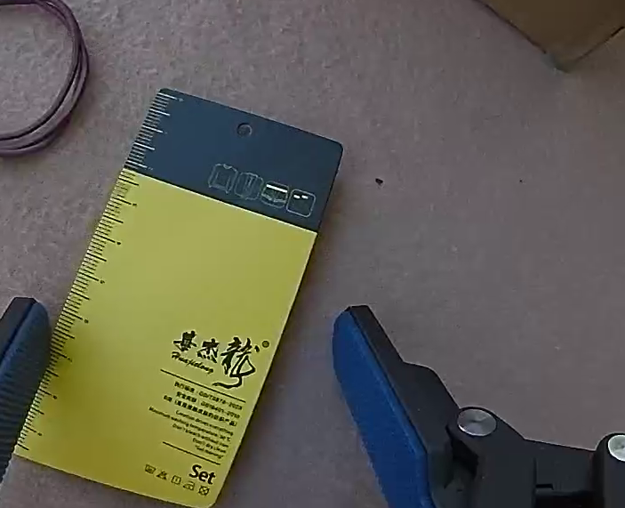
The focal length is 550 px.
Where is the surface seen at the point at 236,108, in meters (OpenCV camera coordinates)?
(-0.019, -0.037, 0.136)

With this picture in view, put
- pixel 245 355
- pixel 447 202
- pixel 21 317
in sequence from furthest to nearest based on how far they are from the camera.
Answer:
pixel 447 202 > pixel 245 355 > pixel 21 317

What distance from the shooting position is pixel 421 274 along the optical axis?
0.462ft

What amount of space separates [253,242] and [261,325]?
0.063 ft

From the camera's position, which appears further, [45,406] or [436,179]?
[436,179]

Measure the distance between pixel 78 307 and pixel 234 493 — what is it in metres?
0.057

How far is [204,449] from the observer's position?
0.382 ft

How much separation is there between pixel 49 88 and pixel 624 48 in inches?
8.05

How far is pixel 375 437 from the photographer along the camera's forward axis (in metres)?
0.099

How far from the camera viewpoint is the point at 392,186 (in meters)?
0.143

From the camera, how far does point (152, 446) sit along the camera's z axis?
0.114 meters

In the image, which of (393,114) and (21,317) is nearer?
(21,317)

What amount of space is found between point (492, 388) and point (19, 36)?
6.32 inches

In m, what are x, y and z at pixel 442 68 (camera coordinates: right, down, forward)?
(0.040, -0.053, 0.154)

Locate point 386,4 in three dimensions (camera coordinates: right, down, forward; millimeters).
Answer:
(25, -74, 154)

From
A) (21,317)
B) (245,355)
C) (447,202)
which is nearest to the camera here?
(21,317)

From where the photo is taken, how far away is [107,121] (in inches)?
4.99

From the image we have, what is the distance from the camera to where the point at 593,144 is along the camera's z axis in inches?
6.48

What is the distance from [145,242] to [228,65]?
0.174ft

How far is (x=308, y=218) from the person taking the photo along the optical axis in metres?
0.130

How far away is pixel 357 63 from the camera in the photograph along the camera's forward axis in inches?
5.79

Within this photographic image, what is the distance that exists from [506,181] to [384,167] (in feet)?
0.129
